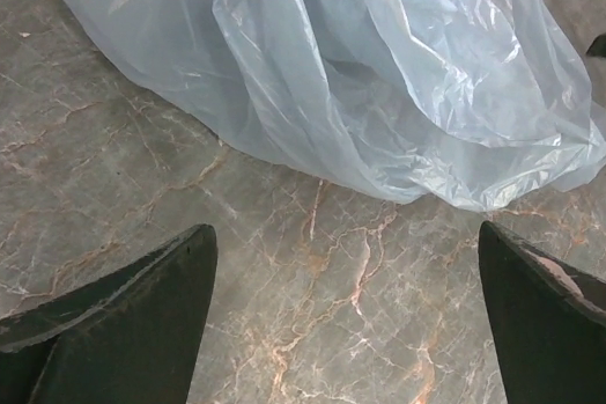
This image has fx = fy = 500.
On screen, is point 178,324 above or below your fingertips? below
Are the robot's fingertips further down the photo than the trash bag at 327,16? yep
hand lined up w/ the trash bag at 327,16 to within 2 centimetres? nope
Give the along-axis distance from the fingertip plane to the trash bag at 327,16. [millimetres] 68 millimetres
